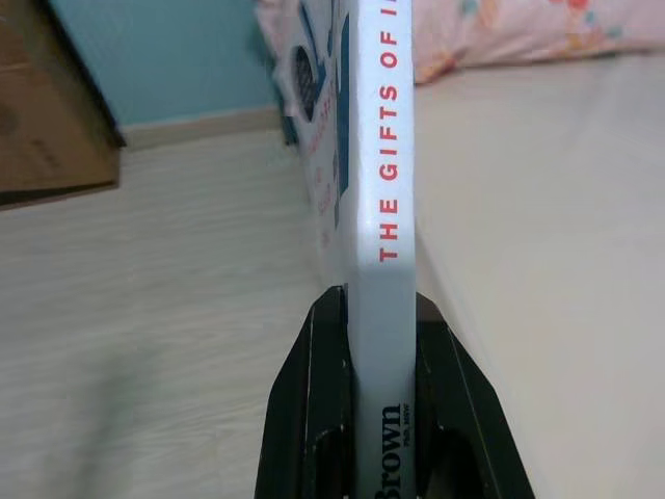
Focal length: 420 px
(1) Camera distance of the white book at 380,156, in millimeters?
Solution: That's 74 mm.
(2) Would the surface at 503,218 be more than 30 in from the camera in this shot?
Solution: no
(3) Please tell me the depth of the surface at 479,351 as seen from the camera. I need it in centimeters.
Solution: Maybe 36.5 cm.
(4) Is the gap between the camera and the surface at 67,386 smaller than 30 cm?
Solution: no
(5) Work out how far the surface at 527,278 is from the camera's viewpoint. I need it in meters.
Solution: Maybe 0.392 m.
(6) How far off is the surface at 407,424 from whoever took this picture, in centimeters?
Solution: It's 6.9 cm away.
